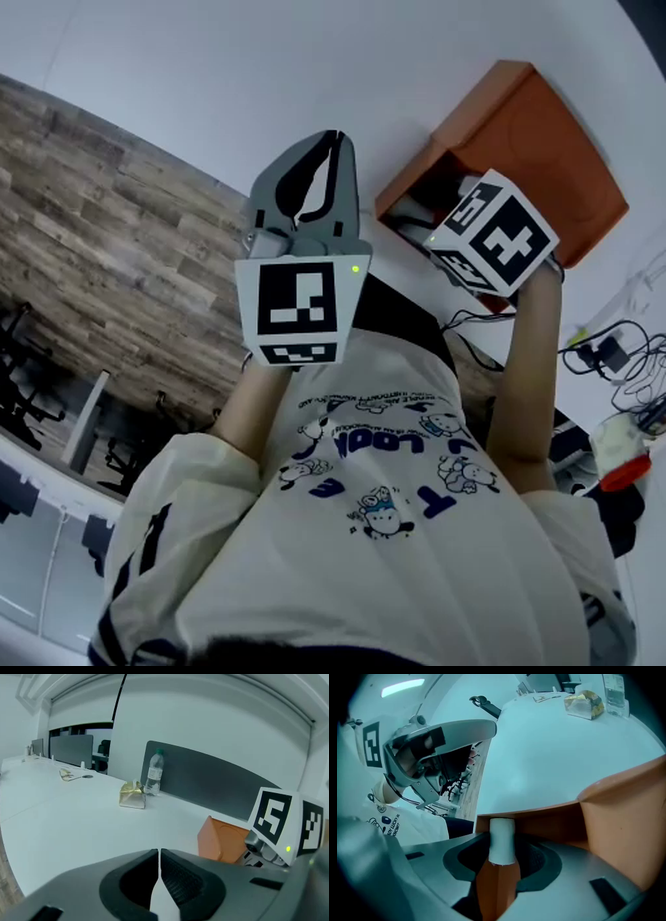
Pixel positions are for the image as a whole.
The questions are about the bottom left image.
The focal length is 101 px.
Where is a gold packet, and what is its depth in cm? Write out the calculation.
Pixel: (133, 795)
Opposite edges: (119, 794), (145, 794)
Span in the image = 145 - 119 = 26 px
Actual span: about 8.8 cm
Depth = focal length * actual span / span in the image = 101 * 8.8 / 26 = 34.2 cm
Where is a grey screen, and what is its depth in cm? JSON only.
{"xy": [224, 783], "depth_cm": 42.9}
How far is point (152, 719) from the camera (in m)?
0.649
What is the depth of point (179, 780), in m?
0.490
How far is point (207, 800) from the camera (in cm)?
48.6
